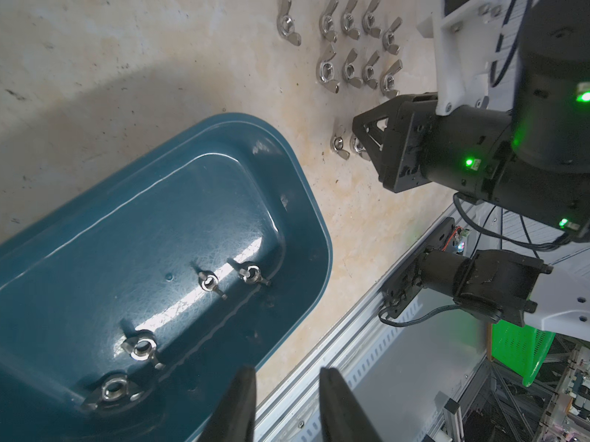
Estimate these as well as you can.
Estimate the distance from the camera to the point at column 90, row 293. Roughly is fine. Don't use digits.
seventeen centimetres
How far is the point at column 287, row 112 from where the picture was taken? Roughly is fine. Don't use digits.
twenty-four centimetres
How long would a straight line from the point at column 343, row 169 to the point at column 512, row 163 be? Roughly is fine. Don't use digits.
sixteen centimetres
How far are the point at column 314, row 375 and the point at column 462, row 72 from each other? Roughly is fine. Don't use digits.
thirty-four centimetres
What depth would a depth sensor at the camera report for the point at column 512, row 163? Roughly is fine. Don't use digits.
sixteen centimetres
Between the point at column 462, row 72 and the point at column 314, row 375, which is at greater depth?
the point at column 314, row 375
